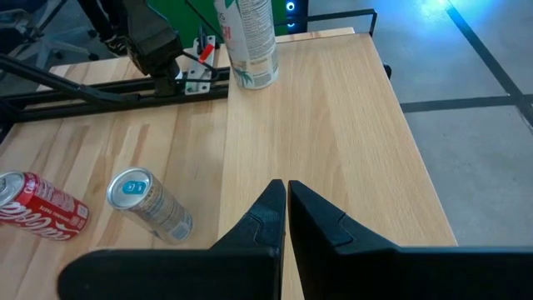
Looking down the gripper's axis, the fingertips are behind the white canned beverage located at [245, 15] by 19.7 cm.
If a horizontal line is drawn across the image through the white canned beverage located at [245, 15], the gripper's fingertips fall below it.
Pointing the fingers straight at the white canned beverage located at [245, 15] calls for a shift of 3.1 cm to the left and 8.4 cm up.
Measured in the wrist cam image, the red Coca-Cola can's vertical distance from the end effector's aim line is 14.0 cm down.
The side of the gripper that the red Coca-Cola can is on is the left.
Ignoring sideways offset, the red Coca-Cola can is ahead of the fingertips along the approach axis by 20.1 cm.
